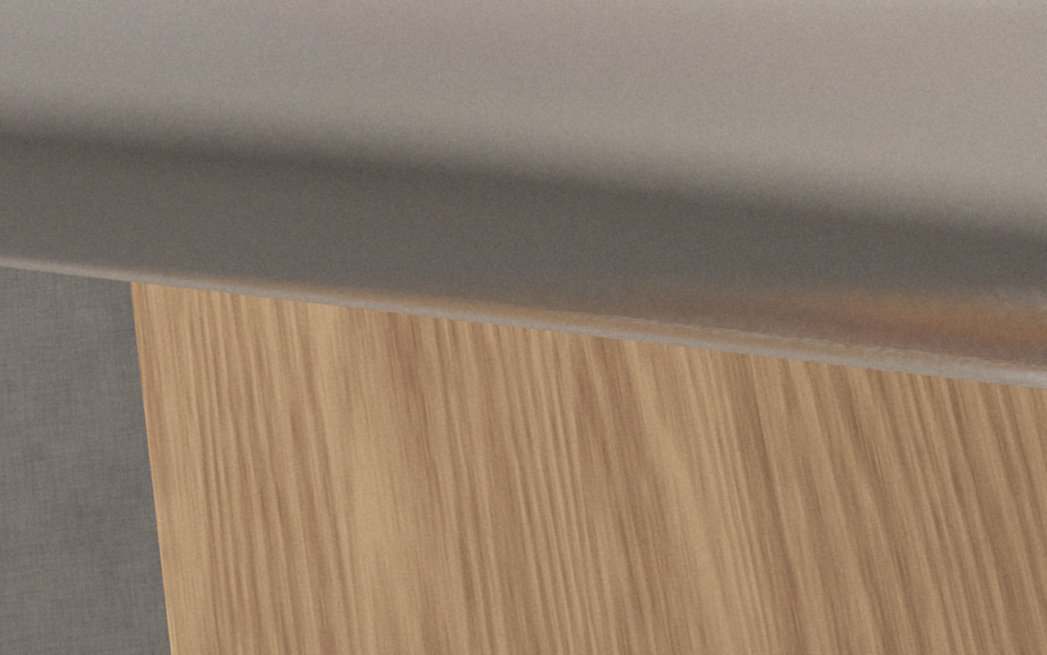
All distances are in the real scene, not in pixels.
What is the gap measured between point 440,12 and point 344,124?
0.55 inches

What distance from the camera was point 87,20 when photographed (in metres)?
0.193

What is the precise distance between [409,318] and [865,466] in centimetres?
14.9

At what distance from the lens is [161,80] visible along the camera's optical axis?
0.194 m

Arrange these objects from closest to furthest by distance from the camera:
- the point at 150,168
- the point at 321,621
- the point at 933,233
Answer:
1. the point at 933,233
2. the point at 150,168
3. the point at 321,621

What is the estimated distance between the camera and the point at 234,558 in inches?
27.49

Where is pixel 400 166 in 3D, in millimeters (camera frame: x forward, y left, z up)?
(190, 10, 13)

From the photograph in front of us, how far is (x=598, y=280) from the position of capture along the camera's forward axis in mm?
197

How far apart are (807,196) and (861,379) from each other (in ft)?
1.832

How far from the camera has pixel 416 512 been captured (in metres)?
0.707

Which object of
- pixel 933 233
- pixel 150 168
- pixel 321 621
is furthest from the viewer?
pixel 321 621

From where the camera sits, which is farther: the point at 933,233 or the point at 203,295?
the point at 203,295

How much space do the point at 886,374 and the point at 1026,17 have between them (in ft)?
1.877

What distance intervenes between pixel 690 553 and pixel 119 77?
20.80 inches

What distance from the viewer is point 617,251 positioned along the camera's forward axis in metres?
0.192

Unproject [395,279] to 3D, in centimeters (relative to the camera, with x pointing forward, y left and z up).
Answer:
(20.5, 1.1, 0.4)

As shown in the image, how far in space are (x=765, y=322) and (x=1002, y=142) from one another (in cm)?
3.1

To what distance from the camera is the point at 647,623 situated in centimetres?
70.1

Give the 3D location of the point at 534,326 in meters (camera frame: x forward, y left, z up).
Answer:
(0.219, -0.001, 0.000)

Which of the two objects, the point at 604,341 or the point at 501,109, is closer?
the point at 501,109

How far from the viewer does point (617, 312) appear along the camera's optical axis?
0.200 meters

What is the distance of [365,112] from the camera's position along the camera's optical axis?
0.189m
